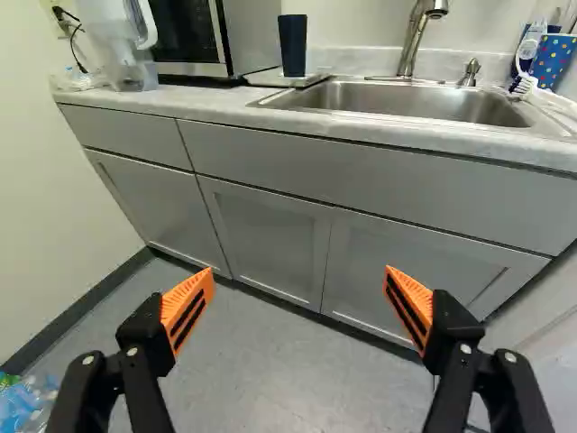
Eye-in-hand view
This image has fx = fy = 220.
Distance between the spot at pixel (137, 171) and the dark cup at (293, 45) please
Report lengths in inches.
27.2 in

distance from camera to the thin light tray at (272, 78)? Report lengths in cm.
66.8 cm

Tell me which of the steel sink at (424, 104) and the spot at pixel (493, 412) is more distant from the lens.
the steel sink at (424, 104)

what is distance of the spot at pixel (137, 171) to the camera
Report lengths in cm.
79.8 cm

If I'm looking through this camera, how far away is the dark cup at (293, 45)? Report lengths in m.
0.638 m

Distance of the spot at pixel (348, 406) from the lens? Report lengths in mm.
763 mm

